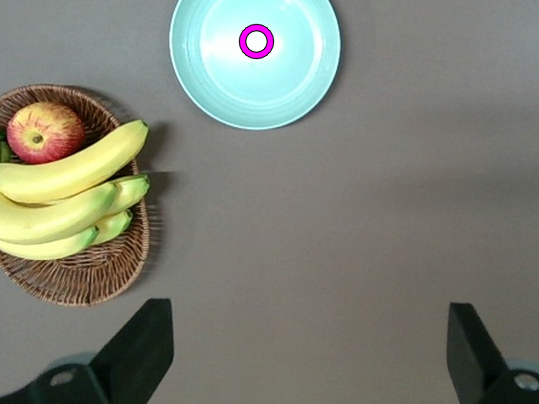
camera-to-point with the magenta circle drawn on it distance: 55.9 cm.
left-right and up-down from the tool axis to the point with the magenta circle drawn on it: 9.1 cm left / 15.8 cm up.
